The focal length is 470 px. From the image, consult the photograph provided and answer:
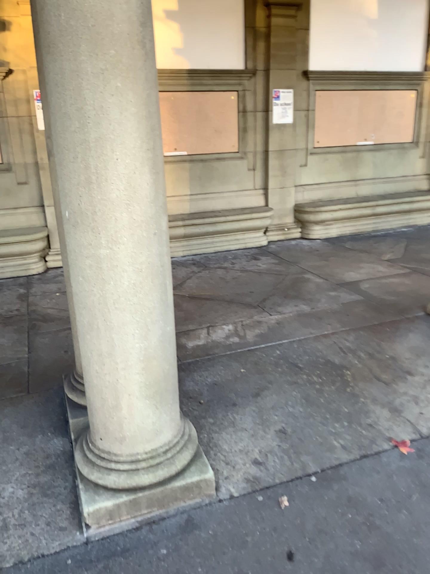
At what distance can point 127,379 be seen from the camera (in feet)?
6.28

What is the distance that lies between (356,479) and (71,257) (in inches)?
63.7

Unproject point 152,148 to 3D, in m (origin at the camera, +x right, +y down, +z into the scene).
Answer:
(-0.23, -0.49, 1.74)

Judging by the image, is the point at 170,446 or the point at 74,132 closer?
the point at 74,132

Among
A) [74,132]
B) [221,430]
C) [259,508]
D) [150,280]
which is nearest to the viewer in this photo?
[74,132]

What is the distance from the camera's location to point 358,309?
411 cm

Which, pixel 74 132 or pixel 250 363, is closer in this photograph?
pixel 74 132

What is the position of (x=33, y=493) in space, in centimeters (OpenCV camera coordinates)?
(-83, 97, 217)

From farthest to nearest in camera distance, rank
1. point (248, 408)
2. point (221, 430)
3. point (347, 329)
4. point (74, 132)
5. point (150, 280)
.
point (347, 329)
point (248, 408)
point (221, 430)
point (150, 280)
point (74, 132)

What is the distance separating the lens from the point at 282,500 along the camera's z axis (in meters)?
2.09

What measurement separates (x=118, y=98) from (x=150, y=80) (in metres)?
0.15

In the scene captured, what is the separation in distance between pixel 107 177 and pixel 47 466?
4.93ft

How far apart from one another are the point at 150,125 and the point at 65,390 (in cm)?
167

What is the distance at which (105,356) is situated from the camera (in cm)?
190

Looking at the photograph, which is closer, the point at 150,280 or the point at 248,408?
the point at 150,280

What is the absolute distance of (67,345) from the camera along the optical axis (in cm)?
361

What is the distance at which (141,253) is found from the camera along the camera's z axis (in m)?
1.80

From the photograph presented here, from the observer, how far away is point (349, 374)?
309 cm

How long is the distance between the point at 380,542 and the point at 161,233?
4.90ft

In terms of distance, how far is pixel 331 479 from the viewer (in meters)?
2.20

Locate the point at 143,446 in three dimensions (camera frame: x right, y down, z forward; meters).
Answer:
(-0.30, 0.71, 2.04)

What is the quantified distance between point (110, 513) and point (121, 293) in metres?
0.96

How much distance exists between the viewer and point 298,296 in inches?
177
